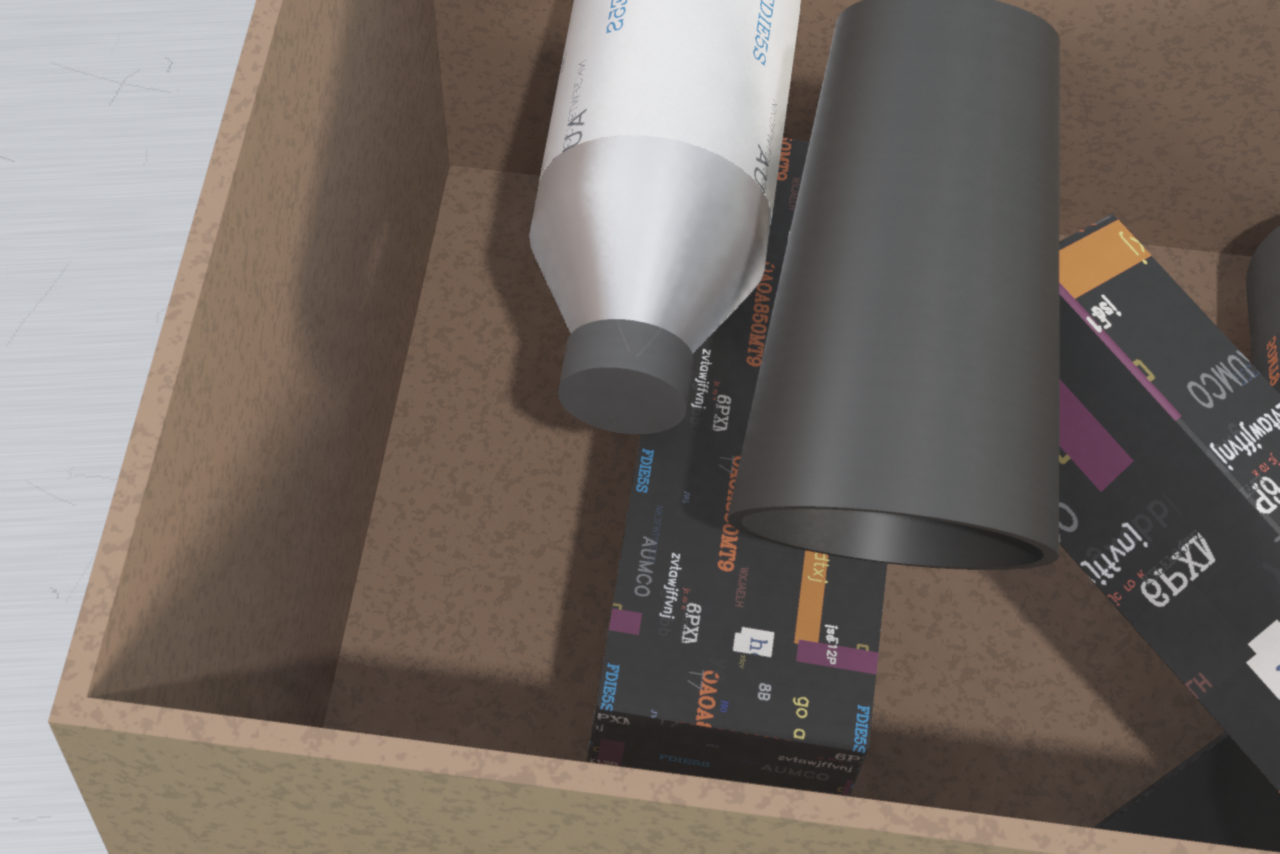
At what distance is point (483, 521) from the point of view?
2.345 ft

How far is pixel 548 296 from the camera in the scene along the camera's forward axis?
756 millimetres

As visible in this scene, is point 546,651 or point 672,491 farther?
point 546,651

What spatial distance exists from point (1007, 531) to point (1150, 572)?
73 millimetres

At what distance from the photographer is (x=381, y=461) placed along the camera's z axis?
722 mm

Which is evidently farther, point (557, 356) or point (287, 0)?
point (557, 356)

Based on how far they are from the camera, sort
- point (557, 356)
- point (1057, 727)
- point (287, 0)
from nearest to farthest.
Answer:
point (287, 0), point (1057, 727), point (557, 356)

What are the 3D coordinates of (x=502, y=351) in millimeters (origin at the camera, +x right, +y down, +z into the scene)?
(-41, -22, 745)

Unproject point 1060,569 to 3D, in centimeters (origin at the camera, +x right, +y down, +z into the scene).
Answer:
(11.8, 4.0, 70.7)

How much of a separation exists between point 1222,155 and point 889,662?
177 millimetres

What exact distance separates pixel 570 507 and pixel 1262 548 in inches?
9.32

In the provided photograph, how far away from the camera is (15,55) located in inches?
31.81

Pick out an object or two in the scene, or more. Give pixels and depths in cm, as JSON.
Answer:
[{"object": "cup", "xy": [919, 301], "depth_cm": 50.1}]

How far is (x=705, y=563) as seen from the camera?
590mm

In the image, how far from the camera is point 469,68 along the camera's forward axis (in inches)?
29.15

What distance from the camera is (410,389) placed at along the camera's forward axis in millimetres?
738

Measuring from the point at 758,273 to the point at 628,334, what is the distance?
0.043 metres

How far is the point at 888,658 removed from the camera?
69.3cm
